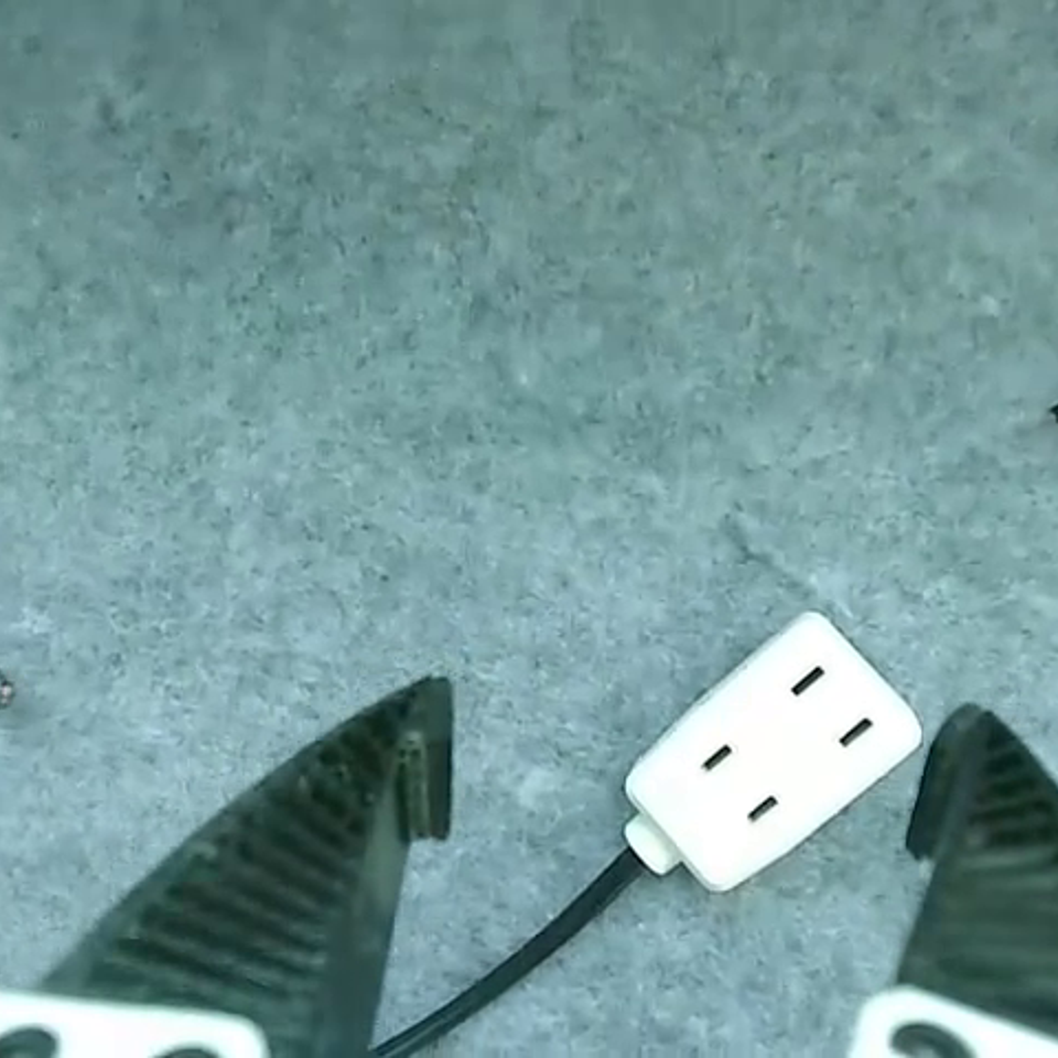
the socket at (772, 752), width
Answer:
The socket at (772, 752): about 3.1 centimeters.
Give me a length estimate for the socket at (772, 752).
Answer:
Around 5.9 centimeters, longest side.
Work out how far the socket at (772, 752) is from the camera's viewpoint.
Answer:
Somewhere near 18.3 centimeters.
